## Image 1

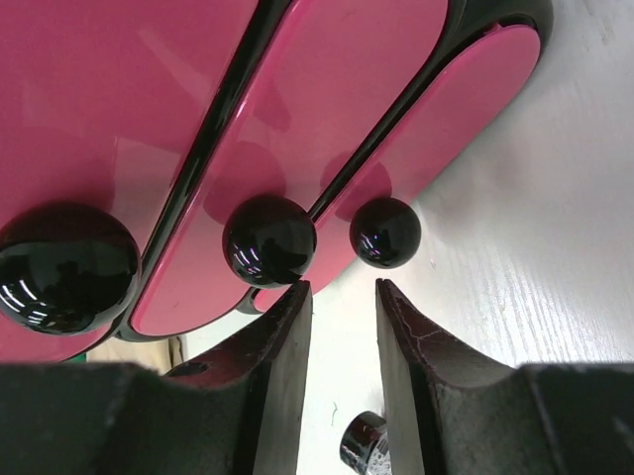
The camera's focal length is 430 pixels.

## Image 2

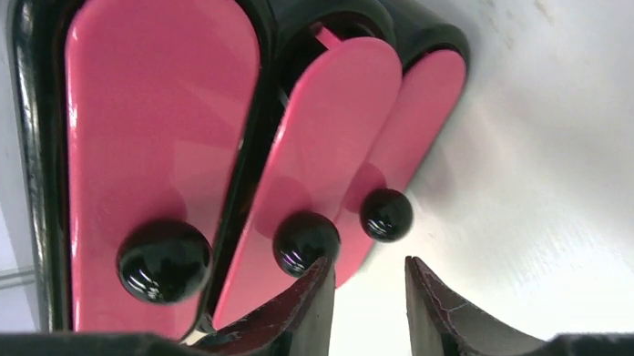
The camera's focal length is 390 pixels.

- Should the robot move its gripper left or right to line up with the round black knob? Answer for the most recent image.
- Left
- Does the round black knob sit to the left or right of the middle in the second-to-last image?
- Left
